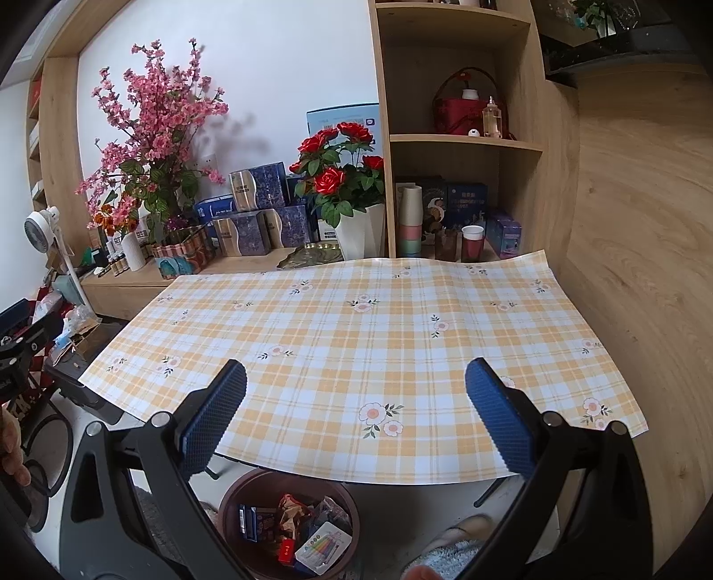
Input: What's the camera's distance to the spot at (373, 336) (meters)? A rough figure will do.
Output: 0.52 m
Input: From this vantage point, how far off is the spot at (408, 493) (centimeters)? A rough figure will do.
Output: 62 cm
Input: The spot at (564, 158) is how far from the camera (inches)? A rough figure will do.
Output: 20 in
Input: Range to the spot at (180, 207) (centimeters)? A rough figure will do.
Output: 110 cm
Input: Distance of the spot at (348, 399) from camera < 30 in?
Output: Yes
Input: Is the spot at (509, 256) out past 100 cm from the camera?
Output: No
